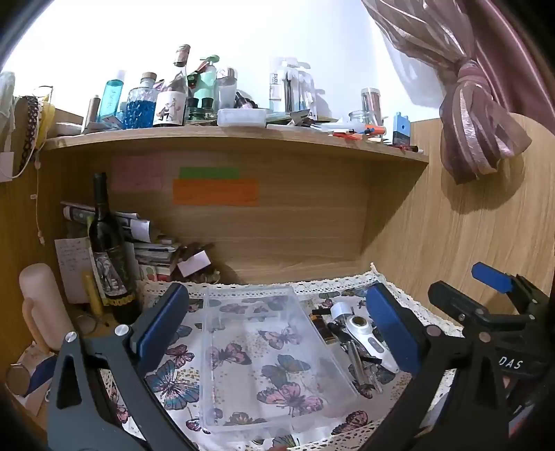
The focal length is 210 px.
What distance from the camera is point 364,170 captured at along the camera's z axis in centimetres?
56.1

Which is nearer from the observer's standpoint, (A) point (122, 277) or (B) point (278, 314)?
(A) point (122, 277)

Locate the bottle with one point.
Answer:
(108,250)

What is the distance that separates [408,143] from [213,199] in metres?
0.48

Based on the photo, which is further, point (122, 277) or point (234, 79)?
point (234, 79)

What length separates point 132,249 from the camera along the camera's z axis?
346 millimetres

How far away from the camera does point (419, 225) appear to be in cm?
39.3

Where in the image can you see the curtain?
[479, 115]

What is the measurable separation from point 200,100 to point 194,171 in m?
0.17

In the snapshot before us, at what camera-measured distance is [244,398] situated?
21.5 centimetres

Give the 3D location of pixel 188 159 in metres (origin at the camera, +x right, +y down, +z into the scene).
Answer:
(-0.212, -0.155, 0.456)

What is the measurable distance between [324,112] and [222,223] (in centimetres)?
40.2

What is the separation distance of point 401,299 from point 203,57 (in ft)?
2.40

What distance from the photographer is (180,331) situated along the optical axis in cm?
32.5

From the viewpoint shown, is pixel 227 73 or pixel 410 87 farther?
pixel 410 87

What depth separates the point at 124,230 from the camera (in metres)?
0.34

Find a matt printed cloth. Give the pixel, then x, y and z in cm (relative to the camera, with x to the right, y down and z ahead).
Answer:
[173,382], at (-14.9, 22.5, 21.6)

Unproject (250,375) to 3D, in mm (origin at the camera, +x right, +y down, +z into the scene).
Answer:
(-41, 224, 260)

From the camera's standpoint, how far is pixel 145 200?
45.2cm

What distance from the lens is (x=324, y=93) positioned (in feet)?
1.66
